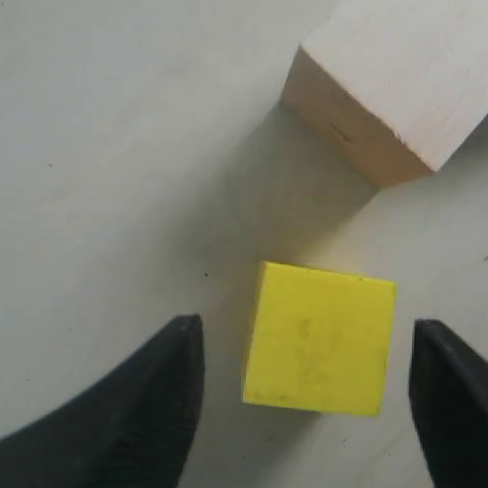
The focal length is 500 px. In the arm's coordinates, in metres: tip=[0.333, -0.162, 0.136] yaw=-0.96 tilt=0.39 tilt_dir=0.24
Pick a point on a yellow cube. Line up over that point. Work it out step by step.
Yellow cube: pixel (320, 339)
Going straight down, the gripper lands at: (279, 298)
Offset right in the image ≈ 0.017 m
Offset up in the image ≈ -0.017 m
Image right, in the arm's axes = (cos(yaw), sin(yaw)) = (cos(-0.96), sin(-0.96)) = (0.574, -0.819)
Image up, in the arm's axes = (-sin(yaw), cos(yaw)) = (0.819, 0.574)
Move = offset right × image right + offset up × image up = 0.017 × (0.574, -0.819) + (-0.017) × (0.819, 0.574) = (-0.004, -0.024) m
New position = tip + move = (0.333, -0.162) + (-0.004, -0.024) = (0.329, -0.186) m
Distance to move = √((-0.004)² + (-0.024)²) = 0.024 m
Lined up before moving (within 0.02 m)? 0.024 ≥ 0.02, so no
